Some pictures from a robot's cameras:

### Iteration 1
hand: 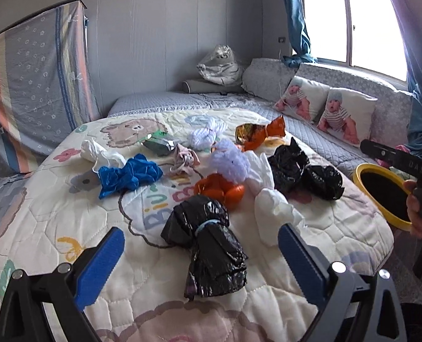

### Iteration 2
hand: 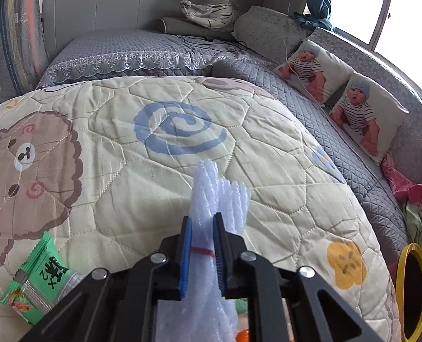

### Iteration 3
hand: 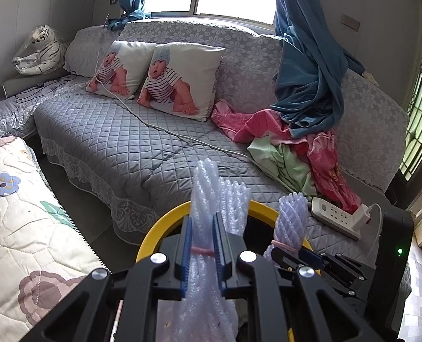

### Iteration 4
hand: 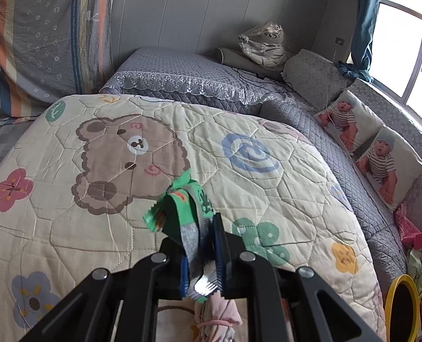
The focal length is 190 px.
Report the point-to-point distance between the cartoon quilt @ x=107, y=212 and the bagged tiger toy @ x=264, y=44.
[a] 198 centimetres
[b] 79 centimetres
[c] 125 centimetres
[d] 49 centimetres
[a]
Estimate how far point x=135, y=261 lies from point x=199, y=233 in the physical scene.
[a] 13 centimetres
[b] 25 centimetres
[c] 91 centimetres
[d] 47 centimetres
[a]
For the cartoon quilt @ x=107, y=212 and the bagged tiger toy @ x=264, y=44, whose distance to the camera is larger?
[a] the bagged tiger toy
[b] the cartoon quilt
[a]
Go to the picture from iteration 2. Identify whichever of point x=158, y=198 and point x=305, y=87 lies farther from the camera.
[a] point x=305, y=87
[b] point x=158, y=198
[a]
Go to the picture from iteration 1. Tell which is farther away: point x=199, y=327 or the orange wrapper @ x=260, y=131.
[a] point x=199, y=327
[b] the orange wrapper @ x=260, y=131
[b]
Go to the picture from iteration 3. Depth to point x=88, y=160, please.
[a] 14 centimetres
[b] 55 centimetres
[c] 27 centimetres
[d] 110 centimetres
[b]
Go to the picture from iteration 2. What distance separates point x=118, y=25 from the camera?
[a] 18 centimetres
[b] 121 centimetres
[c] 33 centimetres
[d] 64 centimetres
[b]
